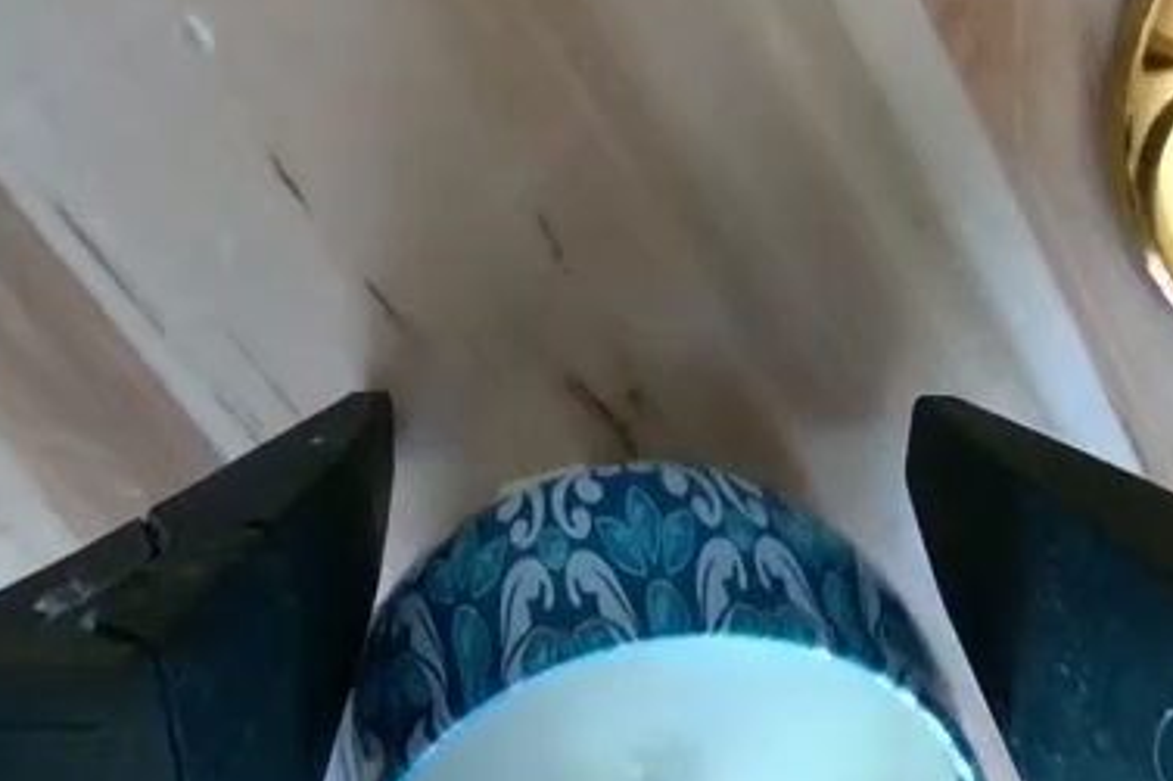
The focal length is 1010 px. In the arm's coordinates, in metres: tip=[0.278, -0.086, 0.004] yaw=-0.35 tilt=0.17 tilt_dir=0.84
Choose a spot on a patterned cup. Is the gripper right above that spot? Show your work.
Patterned cup: pixel (654, 648)
Going straight down, the gripper lands at: (663, 462)
Offset right in the image ~ -0.006 m
Offset up in the image ~ -0.005 m
Image right, in the arm's axes = (cos(yaw), sin(yaw)) = (cos(-0.35), sin(-0.35)) = (0.939, -0.343)
Image up, in the arm's axes = (-sin(yaw), cos(yaw)) = (0.343, 0.939)
Move = offset right * image right + offset up * image up = -0.006 * (0.939, -0.343) + (-0.005) * (0.343, 0.939) = (-0.007, -0.003) m
Target = tip + move = (0.278, -0.086) + (-0.007, -0.003) = (0.271, -0.089) m
Distance to move = sqrt((-0.007)**2 + (-0.003)**2) = 0.008 m
Lined up (within 0.02 m)? 0.008 < 0.02, so yes
